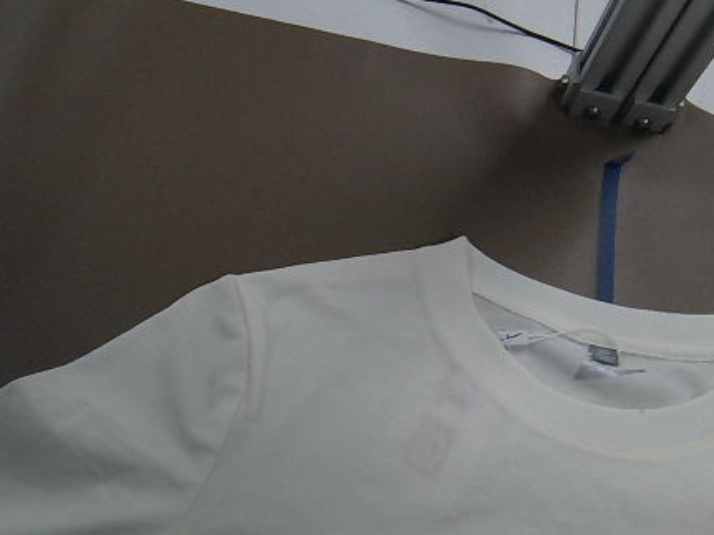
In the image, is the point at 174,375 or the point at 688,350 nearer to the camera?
the point at 174,375

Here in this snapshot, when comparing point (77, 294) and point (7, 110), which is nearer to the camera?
point (77, 294)

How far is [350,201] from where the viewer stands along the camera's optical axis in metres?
0.442

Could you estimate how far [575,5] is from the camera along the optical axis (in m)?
0.711

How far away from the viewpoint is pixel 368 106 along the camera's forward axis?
0.479 metres

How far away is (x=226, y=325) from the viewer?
1.285ft

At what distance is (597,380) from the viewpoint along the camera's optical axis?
1.322 ft

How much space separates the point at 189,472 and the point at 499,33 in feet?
1.597

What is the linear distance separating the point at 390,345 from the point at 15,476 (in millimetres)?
190

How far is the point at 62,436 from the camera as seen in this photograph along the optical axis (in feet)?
1.155

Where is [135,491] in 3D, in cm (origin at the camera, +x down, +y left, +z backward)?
(10.3, 10.2, -34.4)

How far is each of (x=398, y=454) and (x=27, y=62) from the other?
0.320 m

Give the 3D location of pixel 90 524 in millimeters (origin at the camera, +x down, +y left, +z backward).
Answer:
(115, 120, -335)

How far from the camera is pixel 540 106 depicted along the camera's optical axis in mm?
495

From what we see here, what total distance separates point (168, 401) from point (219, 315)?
5.3 centimetres

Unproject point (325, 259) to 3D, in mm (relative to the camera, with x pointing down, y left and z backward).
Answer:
(-4, 17, -421)

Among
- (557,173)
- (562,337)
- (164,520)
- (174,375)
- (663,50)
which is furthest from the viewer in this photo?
(557,173)

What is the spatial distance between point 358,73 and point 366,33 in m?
0.184

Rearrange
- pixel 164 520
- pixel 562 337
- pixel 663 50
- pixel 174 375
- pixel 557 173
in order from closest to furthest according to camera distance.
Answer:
pixel 164 520 → pixel 174 375 → pixel 562 337 → pixel 663 50 → pixel 557 173

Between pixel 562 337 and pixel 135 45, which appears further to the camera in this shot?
pixel 135 45

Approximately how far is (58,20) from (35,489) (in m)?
0.294

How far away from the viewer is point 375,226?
43.6 centimetres

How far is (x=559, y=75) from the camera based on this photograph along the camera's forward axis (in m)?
0.664
